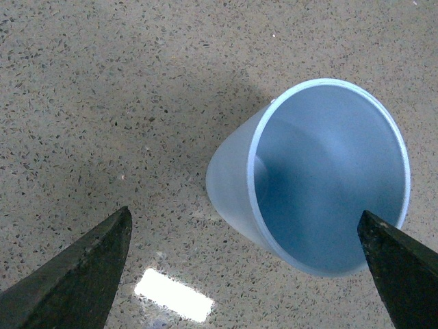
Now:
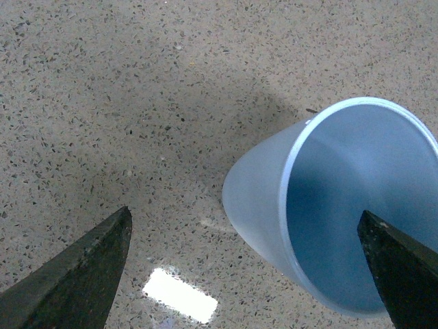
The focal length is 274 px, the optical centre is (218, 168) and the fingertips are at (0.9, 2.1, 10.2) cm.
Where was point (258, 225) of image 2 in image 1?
[237, 208]
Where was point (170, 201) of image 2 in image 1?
[156, 189]
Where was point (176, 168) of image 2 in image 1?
[160, 157]
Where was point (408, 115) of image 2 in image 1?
[366, 95]
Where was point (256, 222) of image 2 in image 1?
[235, 205]
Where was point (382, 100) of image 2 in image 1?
[342, 81]
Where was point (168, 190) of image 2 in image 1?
[153, 179]
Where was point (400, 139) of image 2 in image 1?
[362, 119]
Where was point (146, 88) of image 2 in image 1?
[129, 82]
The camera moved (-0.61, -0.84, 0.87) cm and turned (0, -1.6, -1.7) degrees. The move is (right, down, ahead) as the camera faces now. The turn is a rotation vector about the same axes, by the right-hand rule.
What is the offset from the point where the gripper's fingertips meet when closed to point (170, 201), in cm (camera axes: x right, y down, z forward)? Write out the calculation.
Match in image 1: (156, 189)
Lens distortion: small
Without the rotation = (156, 189) rotated by (0, 1.6, 1.7) degrees = (163, 187)
Shift in y = 187 - 201 = -14 px
Pixels from centre = 187 - 168 = 19 px
Depth = (focal length * move down - pixels from centre * move ahead) / shift = (274 * (-0.84) - 19 * 0.87) / (-14) = (-230.16 - 16.53) / (-14) = -246.69 / (-14) = 17.6 cm
Right of the camera = (x - centre x) * depth / focal length = (170 - 218) * 17.6 / 274 = -3.1 cm
Down from the camera = (y - centre y) * depth / focal length = (201 - 168) * 17.6 / 274 = 2.1 cm
From the fingertips = (right, down, depth) - fingertips = (-3.1, 2.1, 17.6) - (0.9, 2.1, 10.2) = (-4.0, 0.0, 7.4) cm
Is that point where the fingertips would close? no
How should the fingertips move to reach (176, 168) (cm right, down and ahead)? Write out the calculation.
Match in image 1: (160, 157)
Lens distortion: small
Without the rotation = (160, 157) rotated by (0, 1.6, 1.7) degrees = (168, 155)
Shift in y = 155 - 168 = -13 px
Pixels from centre = 155 - 168 = -13 px
Depth = (focal length * move down - pixels from centre * move ahead) / shift = (274 * (-0.84) - (-13) * 0.87) / (-13) = (-230.16 - (-11.31)) / (-13) = -218.85 / (-13) = 16.8 cm
Right of the camera = (x - centre x) * depth / focal length = (176 - 218) * 16.8 / 274 = -2.6 cm
Down from the camera = (y - centre y) * depth / focal length = (168 - 168) * 16.8 / 274 = 0.0 cm
From the fingertips = (right, down, depth) - fingertips = (-2.6, 0.0, 16.8) - (0.9, 2.1, 10.2) = (-3.5, -2.1, 6.6) cm
Is that point where the fingertips would close? no
